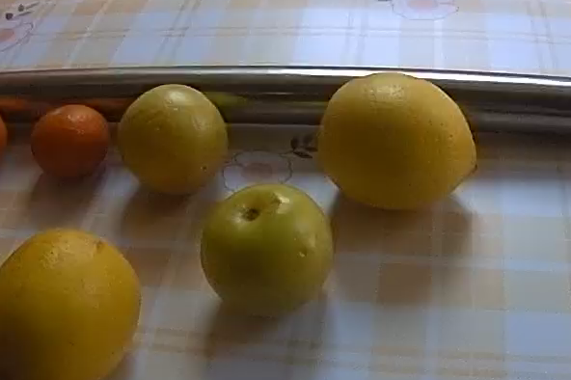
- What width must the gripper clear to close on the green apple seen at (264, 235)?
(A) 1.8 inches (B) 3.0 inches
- A
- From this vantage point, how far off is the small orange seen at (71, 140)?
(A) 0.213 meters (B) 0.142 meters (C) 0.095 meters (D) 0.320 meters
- D
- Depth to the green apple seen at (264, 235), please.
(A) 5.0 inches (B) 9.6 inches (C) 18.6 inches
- B
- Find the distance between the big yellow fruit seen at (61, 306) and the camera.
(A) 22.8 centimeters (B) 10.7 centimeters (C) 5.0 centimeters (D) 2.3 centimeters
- A
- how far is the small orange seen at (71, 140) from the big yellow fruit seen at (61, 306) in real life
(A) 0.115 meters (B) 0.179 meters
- A
